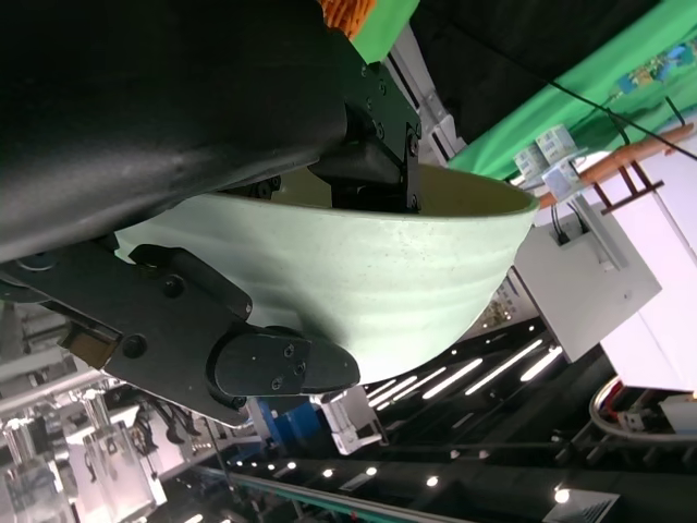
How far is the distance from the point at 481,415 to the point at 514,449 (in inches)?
40.44

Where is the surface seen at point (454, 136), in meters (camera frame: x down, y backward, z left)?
(-0.246, -0.832, -0.194)

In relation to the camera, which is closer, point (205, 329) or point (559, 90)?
point (205, 329)

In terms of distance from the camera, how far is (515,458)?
461.5 centimetres

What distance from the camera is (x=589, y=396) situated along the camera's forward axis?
502.6 centimetres

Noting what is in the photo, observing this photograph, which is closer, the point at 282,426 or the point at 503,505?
the point at 503,505

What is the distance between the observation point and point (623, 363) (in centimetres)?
204.3

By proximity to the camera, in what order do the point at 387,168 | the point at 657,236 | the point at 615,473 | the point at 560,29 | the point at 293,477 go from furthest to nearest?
the point at 293,477
the point at 615,473
the point at 657,236
the point at 560,29
the point at 387,168

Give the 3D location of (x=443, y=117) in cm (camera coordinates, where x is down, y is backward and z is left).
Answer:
(-28.5, -83.4, -17.4)

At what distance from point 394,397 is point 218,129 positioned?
6.782 meters

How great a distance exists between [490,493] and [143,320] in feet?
16.105

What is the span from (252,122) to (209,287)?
33 mm

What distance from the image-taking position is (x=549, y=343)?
5.625 m

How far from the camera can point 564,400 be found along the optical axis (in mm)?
4960

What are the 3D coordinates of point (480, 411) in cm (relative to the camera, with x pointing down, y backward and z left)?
(202.1, -577.4, -170.8)

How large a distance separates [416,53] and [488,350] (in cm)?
598.7

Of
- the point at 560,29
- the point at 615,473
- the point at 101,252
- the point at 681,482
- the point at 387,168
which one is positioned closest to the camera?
the point at 101,252

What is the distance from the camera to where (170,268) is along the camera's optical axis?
7.5cm

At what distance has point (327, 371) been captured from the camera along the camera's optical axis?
103 mm

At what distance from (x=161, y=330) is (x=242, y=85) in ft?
0.136

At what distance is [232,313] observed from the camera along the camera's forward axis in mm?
82

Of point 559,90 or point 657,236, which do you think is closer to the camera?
point 559,90

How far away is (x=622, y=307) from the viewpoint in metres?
1.204
